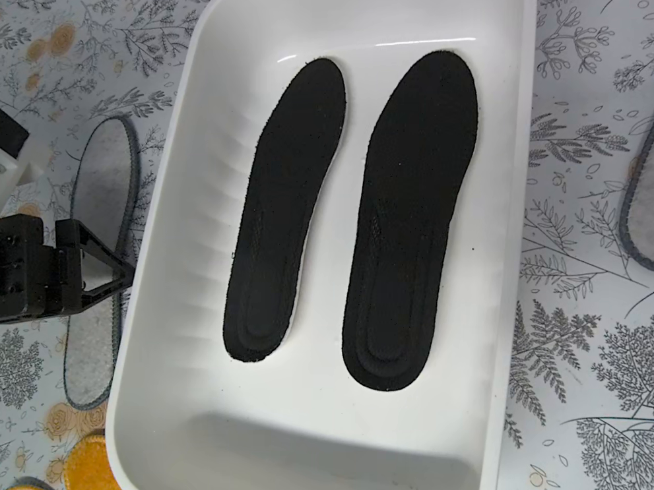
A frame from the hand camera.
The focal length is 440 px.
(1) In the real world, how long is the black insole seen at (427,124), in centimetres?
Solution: 24 centimetres
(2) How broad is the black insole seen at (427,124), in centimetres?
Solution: 7 centimetres
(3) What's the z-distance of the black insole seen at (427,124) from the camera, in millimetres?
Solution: 324 millimetres
